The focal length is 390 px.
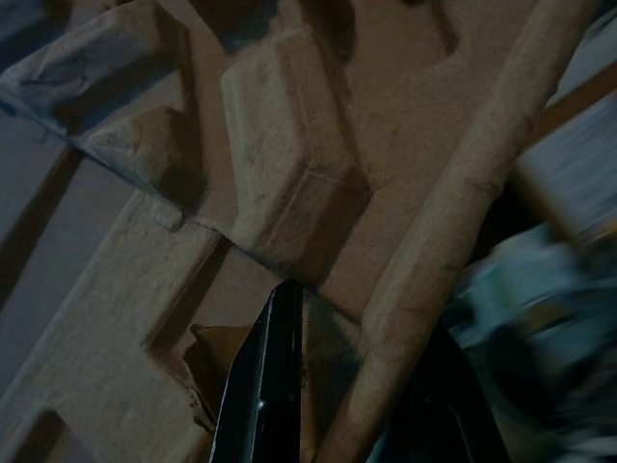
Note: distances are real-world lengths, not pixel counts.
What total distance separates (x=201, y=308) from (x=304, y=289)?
0.033m

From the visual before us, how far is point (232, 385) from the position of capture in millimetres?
72

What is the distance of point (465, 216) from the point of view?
70 millimetres

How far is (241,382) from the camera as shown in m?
0.072

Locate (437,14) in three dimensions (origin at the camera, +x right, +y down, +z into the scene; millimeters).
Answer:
(35, -59, 108)

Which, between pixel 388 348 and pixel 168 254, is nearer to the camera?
pixel 388 348

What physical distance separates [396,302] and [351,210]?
3.1cm

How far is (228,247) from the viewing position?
0.120 metres

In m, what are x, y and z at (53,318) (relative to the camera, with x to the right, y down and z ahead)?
(-0.084, 0.030, 0.128)

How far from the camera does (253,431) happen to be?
0.212 ft

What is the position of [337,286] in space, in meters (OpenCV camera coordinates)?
(0.007, 0.015, 0.099)

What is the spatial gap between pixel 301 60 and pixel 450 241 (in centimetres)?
6.7

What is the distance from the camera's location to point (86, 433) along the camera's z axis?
11.2 centimetres

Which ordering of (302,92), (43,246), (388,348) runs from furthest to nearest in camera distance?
(43,246)
(302,92)
(388,348)

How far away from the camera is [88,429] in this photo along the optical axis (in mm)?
113

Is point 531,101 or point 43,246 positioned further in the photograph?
point 43,246

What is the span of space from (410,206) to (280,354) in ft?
0.152

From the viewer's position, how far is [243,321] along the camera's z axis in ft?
0.353

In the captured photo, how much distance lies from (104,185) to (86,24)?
52mm

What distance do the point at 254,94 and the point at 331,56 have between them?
0.026 metres

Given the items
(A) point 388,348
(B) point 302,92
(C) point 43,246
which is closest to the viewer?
(A) point 388,348

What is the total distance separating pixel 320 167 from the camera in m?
0.095

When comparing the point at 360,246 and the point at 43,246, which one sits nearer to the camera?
the point at 360,246
